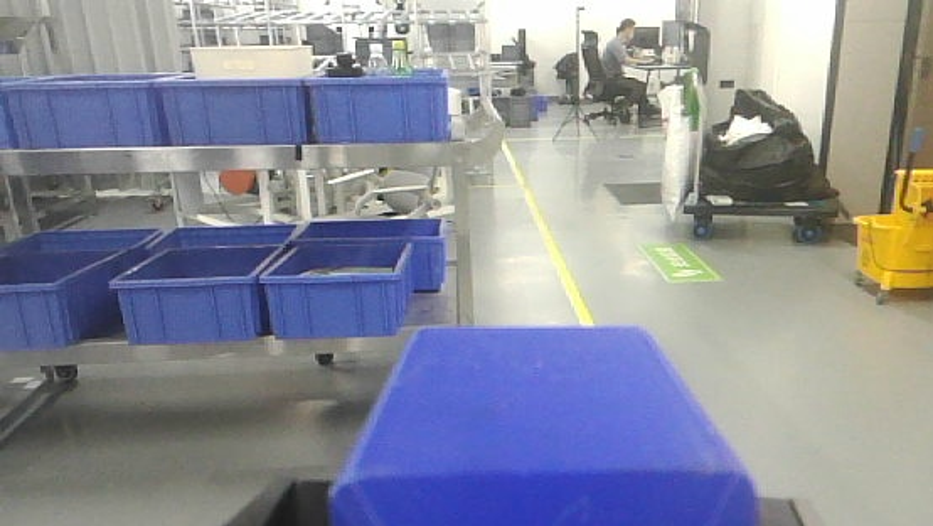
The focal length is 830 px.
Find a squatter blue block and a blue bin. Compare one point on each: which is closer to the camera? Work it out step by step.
Squatter blue block: at (544, 513), depth ≈ 7.9 cm
Blue bin: at (186, 295), depth ≈ 207.7 cm
Depths: 7.9 < 207.7
Closer: squatter blue block
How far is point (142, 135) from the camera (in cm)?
209.7
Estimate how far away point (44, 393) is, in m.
2.799
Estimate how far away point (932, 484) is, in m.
2.198
